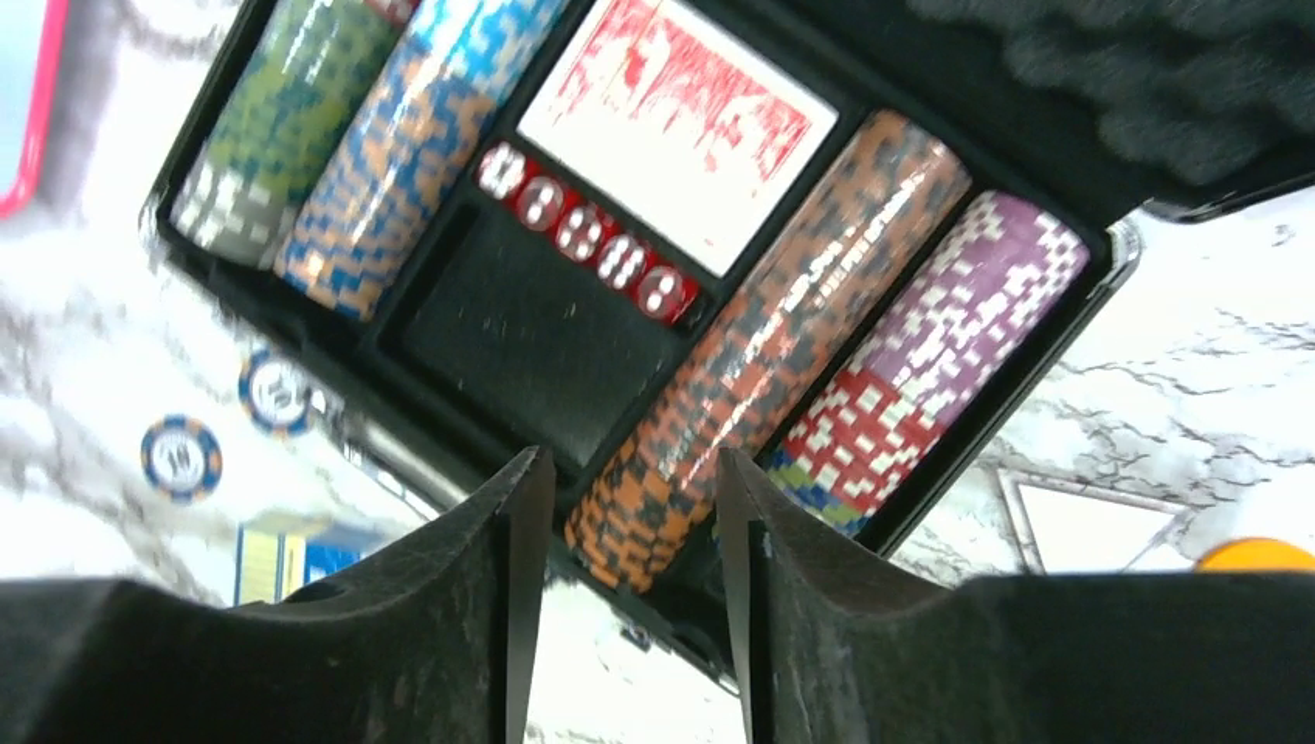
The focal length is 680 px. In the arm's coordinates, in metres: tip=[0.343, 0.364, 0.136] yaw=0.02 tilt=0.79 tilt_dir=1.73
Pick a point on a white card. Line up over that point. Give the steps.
White card: pixel (1086, 527)
Going straight down, the gripper lands at: (679, 412)
Offset right in the image ≈ 0.146 m
Offset up in the image ≈ -0.048 m
Image right, in the arm's axes = (cos(yaw), sin(yaw)) = (cos(0.02), sin(0.02)) = (1.000, 0.020)
Image up, in the arm's axes = (-sin(yaw), cos(yaw)) = (-0.020, 1.000)
Move = offset right · image right + offset up · image up = 0.146 · (1.000, 0.020) + (-0.048) · (-0.020, 1.000) = (0.147, -0.045) m
Target = tip + move = (0.343, 0.364) + (0.147, -0.045) = (0.490, 0.319) m
Distance to move = √(0.147² + (-0.045)²) = 0.154 m
Lined up before moving (within 0.02 m)? 0.154 ≥ 0.02, so no
